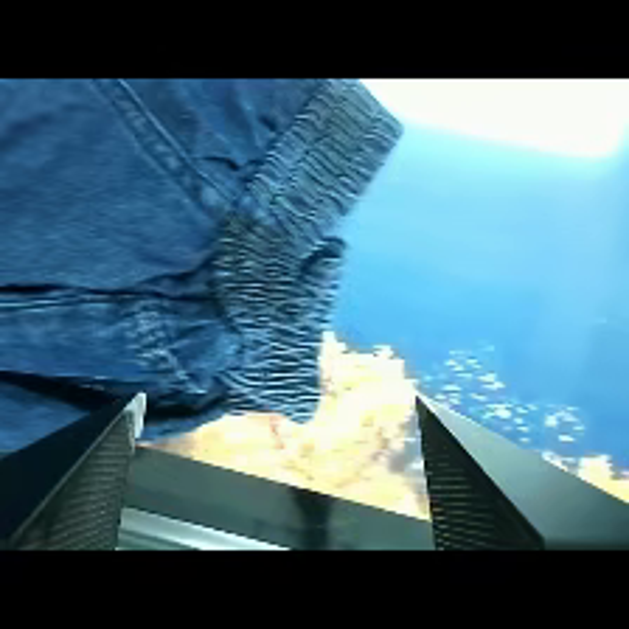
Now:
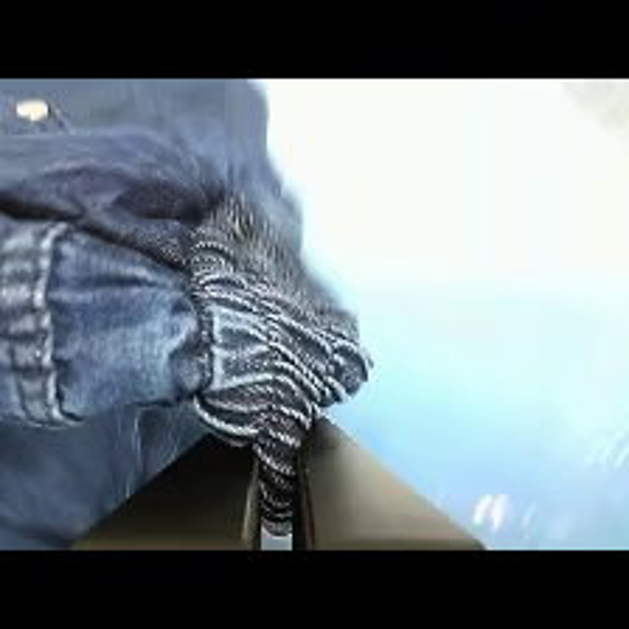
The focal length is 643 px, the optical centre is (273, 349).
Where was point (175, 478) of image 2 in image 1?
on the gripper
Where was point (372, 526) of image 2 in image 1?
moved
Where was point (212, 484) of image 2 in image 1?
on the gripper
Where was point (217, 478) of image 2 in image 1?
on the gripper
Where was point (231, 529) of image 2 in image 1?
on the gripper
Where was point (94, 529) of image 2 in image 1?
on the gripper
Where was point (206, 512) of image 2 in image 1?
on the gripper
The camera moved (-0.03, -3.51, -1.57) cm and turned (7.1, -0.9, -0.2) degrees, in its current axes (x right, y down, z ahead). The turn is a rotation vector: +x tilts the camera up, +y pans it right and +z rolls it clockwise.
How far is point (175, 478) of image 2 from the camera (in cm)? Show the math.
In image 1: it moves with the camera, so can't triangulate
Depth by eye ~ 11.3 cm
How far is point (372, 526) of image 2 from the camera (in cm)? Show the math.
In image 1: it moved, so can't triangulate
Depth by eye ~ 9.9 cm
